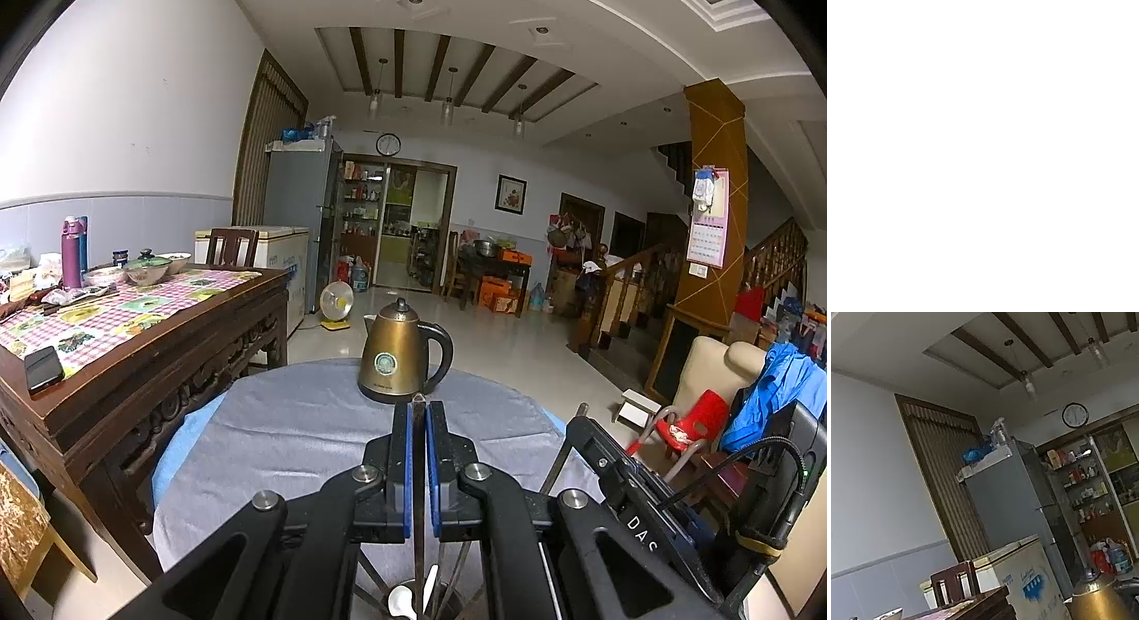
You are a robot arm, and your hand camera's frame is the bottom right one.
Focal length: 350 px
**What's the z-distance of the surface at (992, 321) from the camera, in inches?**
approx. 119.0in

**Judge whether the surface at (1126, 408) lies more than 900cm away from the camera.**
no

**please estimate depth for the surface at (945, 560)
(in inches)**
approx. 104.6in

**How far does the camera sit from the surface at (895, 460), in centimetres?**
approx. 273.8cm

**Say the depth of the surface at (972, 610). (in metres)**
approx. 0.931m

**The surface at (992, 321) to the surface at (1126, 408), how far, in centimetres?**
approx. 243.4cm

